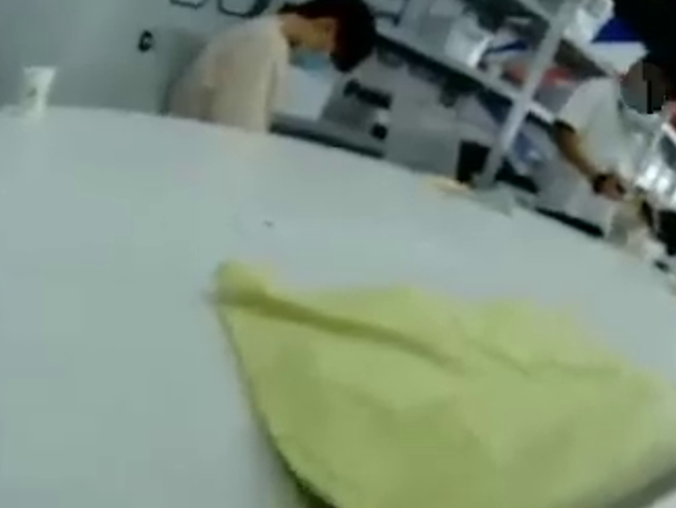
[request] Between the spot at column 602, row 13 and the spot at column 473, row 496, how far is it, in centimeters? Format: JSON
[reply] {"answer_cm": 320.5}
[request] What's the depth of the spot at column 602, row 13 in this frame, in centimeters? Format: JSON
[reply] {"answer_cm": 227.1}
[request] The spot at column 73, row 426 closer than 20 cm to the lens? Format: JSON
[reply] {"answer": true}
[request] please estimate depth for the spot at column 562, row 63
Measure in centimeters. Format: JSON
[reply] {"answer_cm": 278.5}
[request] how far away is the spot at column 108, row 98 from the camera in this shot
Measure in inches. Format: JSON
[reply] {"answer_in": 85.3}
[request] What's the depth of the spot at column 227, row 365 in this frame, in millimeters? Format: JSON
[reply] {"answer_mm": 209}
